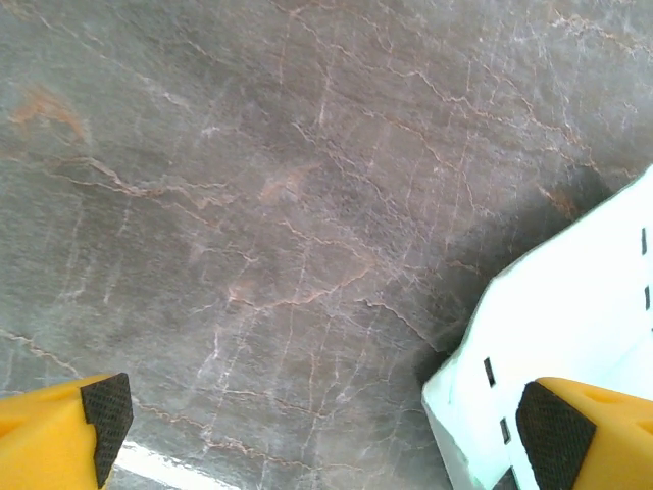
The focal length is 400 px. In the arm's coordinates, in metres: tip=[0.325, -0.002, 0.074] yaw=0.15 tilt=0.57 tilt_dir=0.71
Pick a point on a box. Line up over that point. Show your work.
Box: at (571, 316)
Where the gripper would land: (245, 314)
Error right in the image ≈ 0.189 m
Error up in the image ≈ -0.032 m
Image right, in the arm's axes = (cos(yaw), sin(yaw)) = (cos(0.15), sin(0.15)) = (0.989, 0.149)
Image up, in the arm's axes = (-sin(yaw), cos(yaw)) = (-0.149, 0.989)
Move = error right × image right + error up × image up = 0.189 × (0.989, 0.149) + (-0.032) × (-0.149, 0.989) = (0.192, -0.003) m
Goal = tip + move = (0.325, -0.002) + (0.192, -0.003) = (0.517, -0.005) m
Length of the move = √(0.192² + (-0.003)²) = 0.192 m
Lined up to begin with (within 0.02 m)? 0.192 ≥ 0.02, so no
